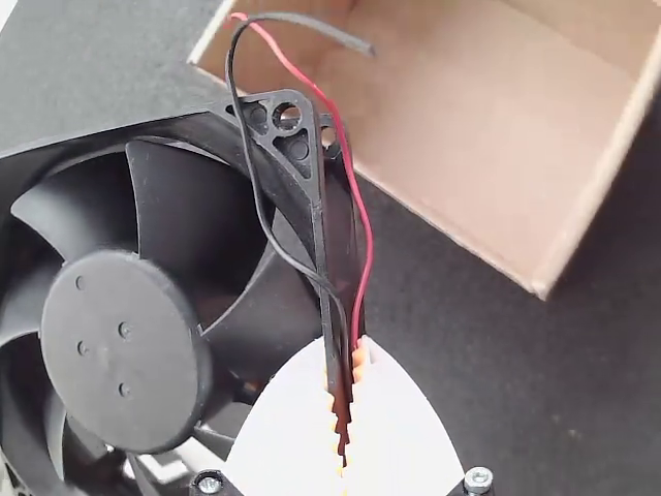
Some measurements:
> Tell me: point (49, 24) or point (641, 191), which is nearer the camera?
Point (641, 191) is in front.
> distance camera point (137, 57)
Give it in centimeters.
37.1 cm, roughly.
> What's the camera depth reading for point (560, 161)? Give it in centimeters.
Point (560, 161) sits about 26.5 cm away.
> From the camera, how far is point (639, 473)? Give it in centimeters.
About 23.8 cm.
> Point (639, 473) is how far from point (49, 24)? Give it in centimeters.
Looks like 57.7 cm.
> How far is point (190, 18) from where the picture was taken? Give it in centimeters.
Roughly 35.5 cm.
